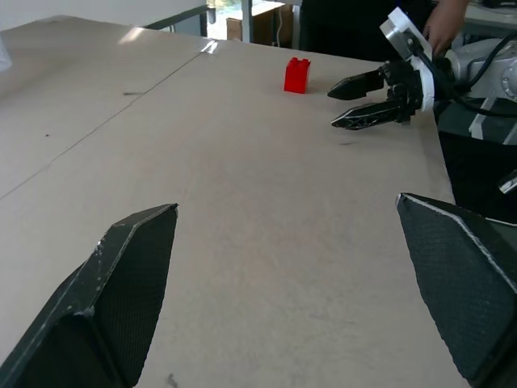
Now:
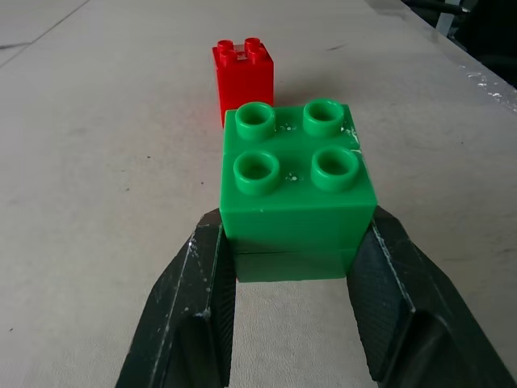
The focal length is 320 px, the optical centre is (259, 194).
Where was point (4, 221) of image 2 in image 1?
[101, 221]
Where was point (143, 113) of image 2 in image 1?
[194, 171]
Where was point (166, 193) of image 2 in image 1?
[183, 230]
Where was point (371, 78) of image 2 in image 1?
[354, 183]
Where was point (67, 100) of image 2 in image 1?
[155, 148]
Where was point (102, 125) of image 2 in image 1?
[168, 173]
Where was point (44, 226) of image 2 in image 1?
hidden
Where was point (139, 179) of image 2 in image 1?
hidden
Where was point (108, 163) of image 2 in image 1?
[162, 201]
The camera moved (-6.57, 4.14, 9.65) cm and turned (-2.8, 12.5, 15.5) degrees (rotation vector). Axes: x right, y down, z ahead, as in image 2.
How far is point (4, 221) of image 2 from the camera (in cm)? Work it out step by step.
In image 1: (101, 221)
Lens distortion: small
Corrected for the turn = (101, 221) rotated by (2.8, -12.5, -15.5) degrees = (18, 265)
Parallax in y = 265 - 221 = 44 px
Pixels from centre = 265 - 194 = 71 px
Depth = (focal length * move down - pixels from centre * move ahead) / parallax = (320 * 4.14 - 71 * 9.65) / 44 = (1324.8 - 685.15) / 44 = 639.65 / 44 = 14.5 cm
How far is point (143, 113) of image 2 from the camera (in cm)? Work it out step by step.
In image 1: (194, 171)
Lens distortion: small
Corrected for the turn = (194, 171) rotated by (2.8, -12.5, -15.5) degrees = (111, 183)
Parallax in y = 183 - 113 = 70 px
Pixels from centre = 183 - 194 = -11 px
Depth = (focal length * move down - pixels from centre * move ahead) / parallax = (320 * 4.14 - (-11) * 9.65) / 70 = (1324.8 - (-106.15)) / 70 = 1430.95 / 70 = 20.4 cm
